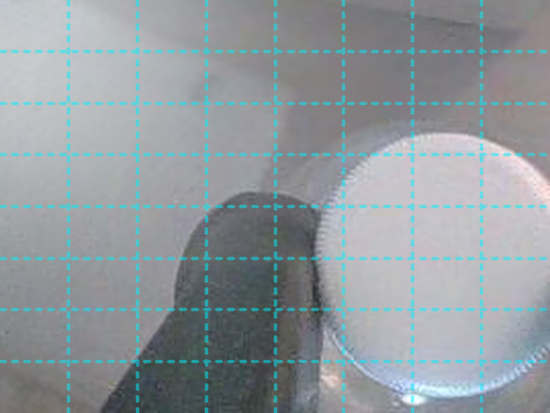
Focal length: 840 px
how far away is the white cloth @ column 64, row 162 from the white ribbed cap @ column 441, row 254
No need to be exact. Around 606mm.
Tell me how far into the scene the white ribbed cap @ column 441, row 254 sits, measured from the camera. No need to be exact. Around 88mm.
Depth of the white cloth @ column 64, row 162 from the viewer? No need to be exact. Around 666mm.
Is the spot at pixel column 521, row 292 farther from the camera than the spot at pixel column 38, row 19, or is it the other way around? The spot at pixel column 38, row 19.
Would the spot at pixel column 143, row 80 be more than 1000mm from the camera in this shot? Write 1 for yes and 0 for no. 0
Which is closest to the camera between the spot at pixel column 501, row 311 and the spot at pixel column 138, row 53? The spot at pixel column 501, row 311.
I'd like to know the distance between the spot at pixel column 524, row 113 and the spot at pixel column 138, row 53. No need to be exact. Around 295mm.
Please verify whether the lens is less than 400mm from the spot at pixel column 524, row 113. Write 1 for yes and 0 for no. 0
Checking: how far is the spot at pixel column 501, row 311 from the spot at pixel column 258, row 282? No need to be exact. Around 26mm.
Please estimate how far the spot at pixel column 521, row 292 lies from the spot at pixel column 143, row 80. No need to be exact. Around 585mm.
